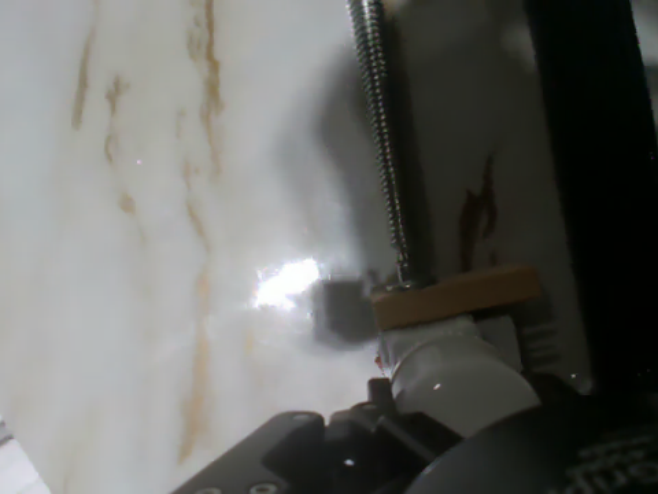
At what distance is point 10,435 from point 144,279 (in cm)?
10.6

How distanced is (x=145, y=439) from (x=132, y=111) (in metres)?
0.161

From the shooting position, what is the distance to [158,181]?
0.305m

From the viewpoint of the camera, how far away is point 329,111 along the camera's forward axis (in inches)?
11.65

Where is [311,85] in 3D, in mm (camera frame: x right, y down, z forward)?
(-8, -77, 297)

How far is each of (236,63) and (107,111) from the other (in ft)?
0.218

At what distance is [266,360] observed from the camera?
307mm

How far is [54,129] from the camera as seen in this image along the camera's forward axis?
0.307 meters

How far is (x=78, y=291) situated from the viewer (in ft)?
1.021

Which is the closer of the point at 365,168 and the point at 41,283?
the point at 365,168

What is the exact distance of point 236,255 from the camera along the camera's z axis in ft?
0.998

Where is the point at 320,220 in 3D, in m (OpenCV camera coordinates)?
(-0.004, -0.013, 0.292)

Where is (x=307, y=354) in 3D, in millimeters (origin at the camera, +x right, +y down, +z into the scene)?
(-10, 53, 305)

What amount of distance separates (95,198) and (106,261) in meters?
0.031

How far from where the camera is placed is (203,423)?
1.022 feet

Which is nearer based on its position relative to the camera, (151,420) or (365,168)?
(365,168)

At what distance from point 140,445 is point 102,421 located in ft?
0.073

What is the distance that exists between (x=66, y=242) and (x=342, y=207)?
137mm

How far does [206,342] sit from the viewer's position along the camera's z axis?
0.308m

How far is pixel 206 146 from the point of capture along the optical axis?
0.303 metres

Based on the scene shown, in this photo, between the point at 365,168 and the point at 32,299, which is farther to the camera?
the point at 32,299
